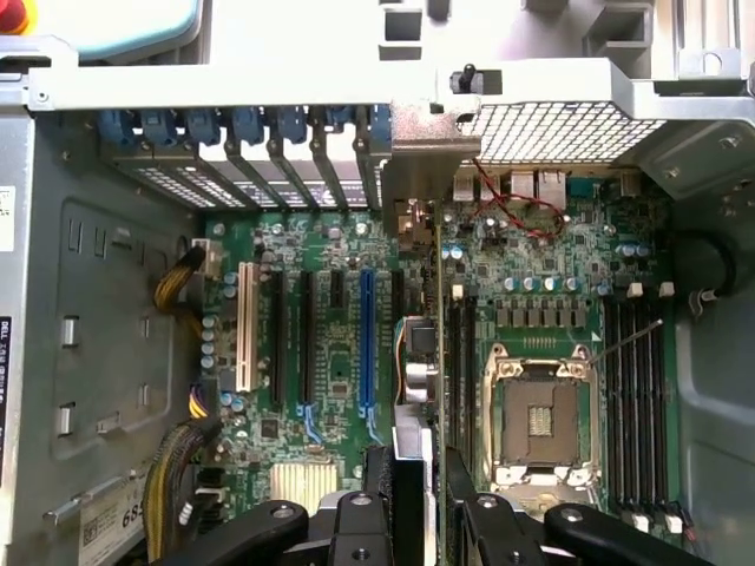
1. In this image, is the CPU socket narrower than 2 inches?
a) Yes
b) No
b)
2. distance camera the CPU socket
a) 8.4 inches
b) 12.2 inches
b)
